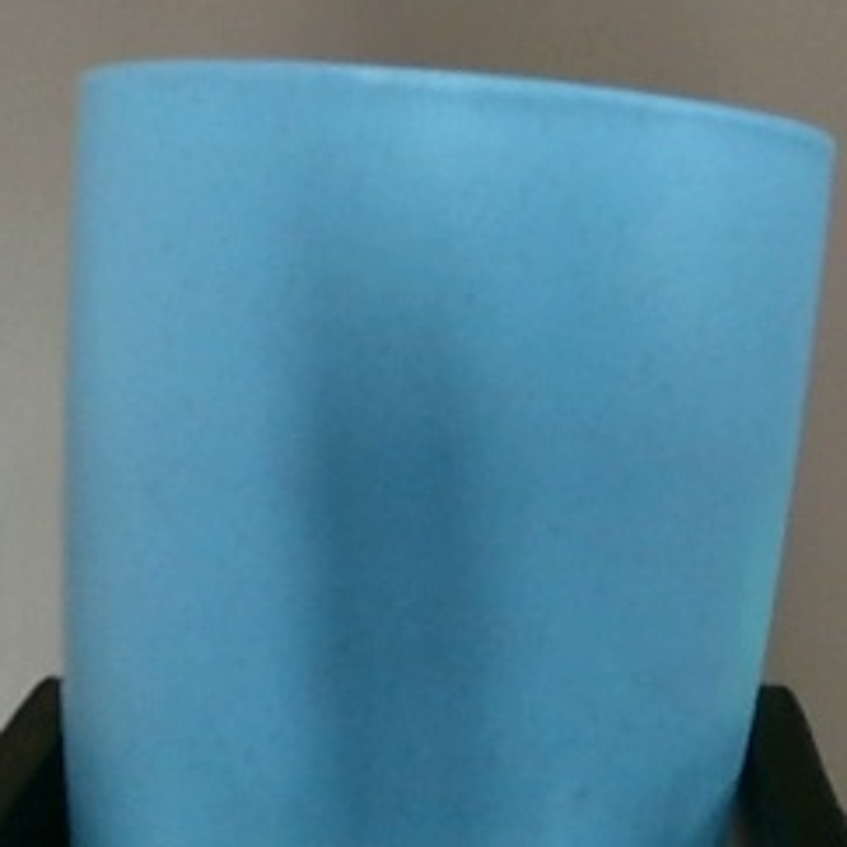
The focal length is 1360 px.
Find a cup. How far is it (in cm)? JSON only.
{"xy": [439, 351], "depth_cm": 10.3}
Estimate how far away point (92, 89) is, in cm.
11.3
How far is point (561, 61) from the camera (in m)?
0.51
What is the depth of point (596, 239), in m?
0.10
